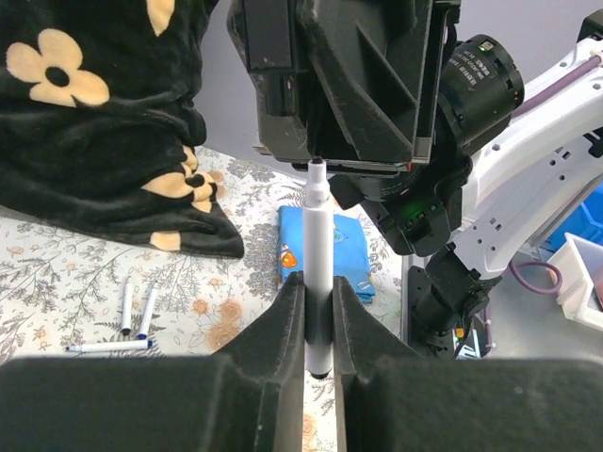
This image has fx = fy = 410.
> Figure out whether the spot at (429, 121) or the spot at (98, 23) is nearer the camera.
spot at (429, 121)
> Does the spot at (103, 133) sit beyond the 30 cm mark from the camera? Return a boolean.
True
> Out of the spot at (203, 40) and the spot at (478, 123), which one is the farther away?
spot at (203, 40)
> Camera-to-spot at (415, 186) range? Give it in centimeters.
28.4
